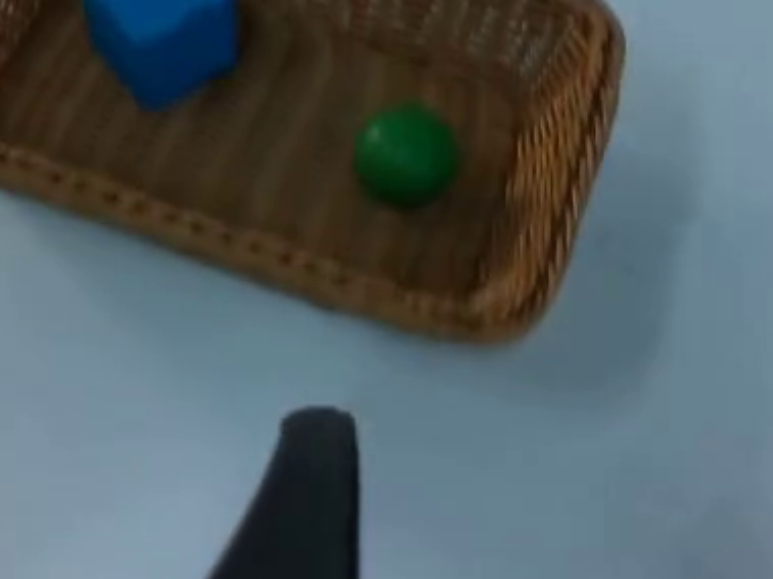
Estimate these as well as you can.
**Question:** Cutting the photo along a vertical line between the green ball and the blue block @ (158,7), which half, right or left, would the green ball end up in?
**Answer:** right

**Question:** Pushing a blind up over this picture from the bottom, which disappears first: the green ball or the blue block @ (158,7)?
**Answer:** the green ball

**Question:** Treating the image as a 2D array with row 0 at the bottom, is the green ball in a higher-numbered row than the blue block @ (158,7)?
**Answer:** no

**Question:** Which sideways nudge to the blue block @ (158,7) is the risky one with the green ball nearby, right or left from the camera's view?
**Answer:** right

**Question:** Placing ten identical items end to end, which would make the longer row: ten of the basket @ (366,17) or the blue block @ (158,7)?
**Answer:** the basket

**Question:** If your backpack had only a little room left, which would be harder to squeeze in: the basket @ (366,17) or the green ball?
**Answer:** the basket

